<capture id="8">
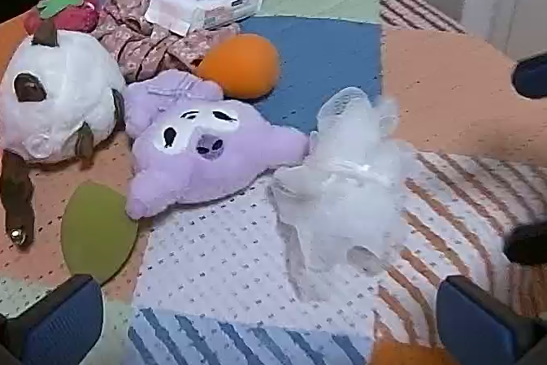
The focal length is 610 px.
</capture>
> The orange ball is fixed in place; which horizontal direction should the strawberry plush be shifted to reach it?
right
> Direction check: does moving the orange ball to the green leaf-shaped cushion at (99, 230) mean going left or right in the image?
left
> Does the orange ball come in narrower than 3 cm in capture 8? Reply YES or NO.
NO
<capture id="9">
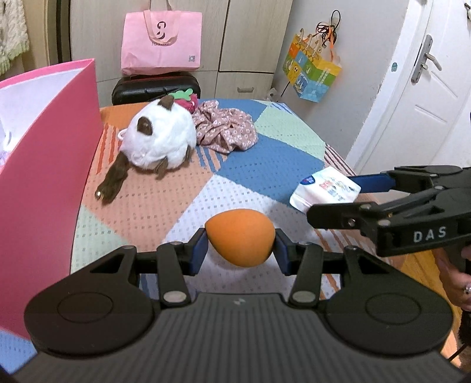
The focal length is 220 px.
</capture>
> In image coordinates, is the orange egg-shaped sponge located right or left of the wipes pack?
left
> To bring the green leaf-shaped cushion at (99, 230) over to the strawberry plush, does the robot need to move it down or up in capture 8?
up
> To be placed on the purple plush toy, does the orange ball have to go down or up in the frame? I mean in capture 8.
down
